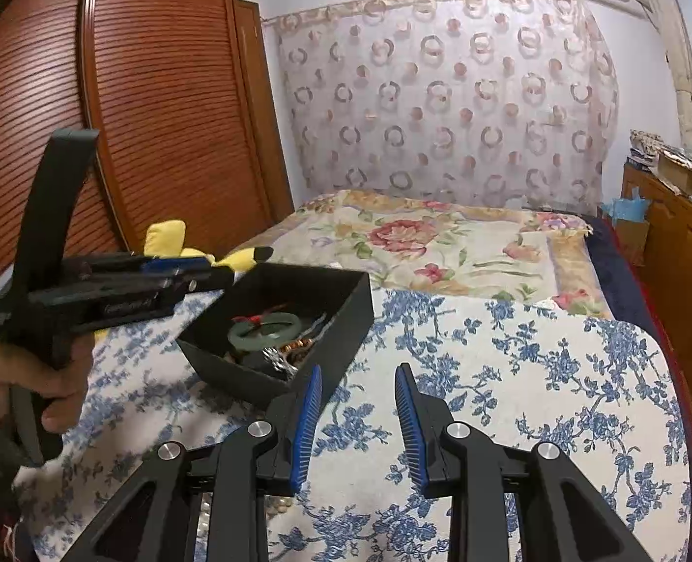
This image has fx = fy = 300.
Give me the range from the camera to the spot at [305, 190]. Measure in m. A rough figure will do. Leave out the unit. 2.39
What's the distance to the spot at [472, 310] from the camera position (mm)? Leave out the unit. 279
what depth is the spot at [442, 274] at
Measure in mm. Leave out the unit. 847
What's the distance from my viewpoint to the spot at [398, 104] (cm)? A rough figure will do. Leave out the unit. 175
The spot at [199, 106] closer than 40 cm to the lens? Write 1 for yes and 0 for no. 0
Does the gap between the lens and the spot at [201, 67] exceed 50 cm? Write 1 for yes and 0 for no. 1
